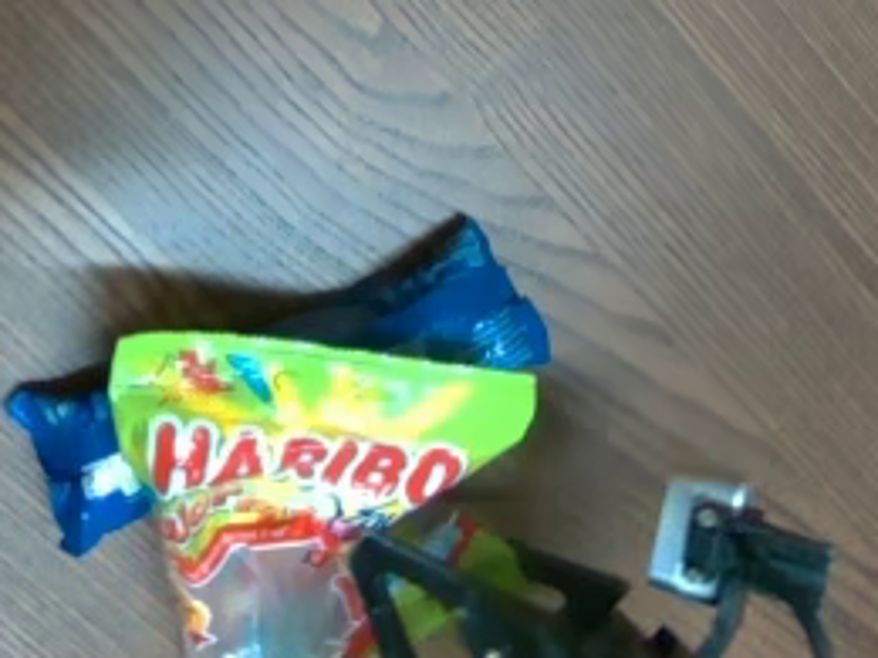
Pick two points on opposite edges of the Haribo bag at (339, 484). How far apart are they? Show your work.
Physical size ≈ 13.1 cm
Opposite edges: (161, 531), (517, 439)
Apparent size = √((517 - 161)² + (531 - 439)²) = 368 px
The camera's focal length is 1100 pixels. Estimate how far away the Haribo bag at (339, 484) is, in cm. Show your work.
Depth = focal length · physical size / apparent size = 1100 · 13.1 / 368 = 39.2 cm
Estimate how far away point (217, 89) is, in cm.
40.7
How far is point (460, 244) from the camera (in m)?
0.425
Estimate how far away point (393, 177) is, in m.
0.429
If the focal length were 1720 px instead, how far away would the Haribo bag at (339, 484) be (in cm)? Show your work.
Depth = focal length · physical size / apparent size = 1720 · 13.1 / 368 = 61.2 cm
